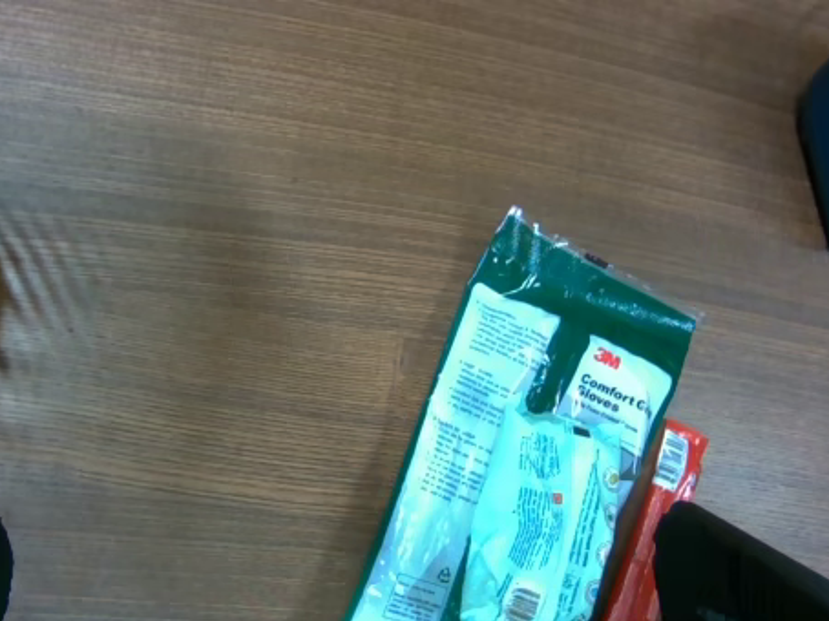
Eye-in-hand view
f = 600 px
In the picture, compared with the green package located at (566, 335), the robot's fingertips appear lower.
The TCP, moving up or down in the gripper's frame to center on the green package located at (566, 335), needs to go 7.3 centimetres down.
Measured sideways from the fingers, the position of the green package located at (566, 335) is 12.1 centimetres right.
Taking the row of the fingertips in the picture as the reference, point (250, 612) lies below it.
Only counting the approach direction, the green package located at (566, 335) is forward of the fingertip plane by 22.0 centimetres.
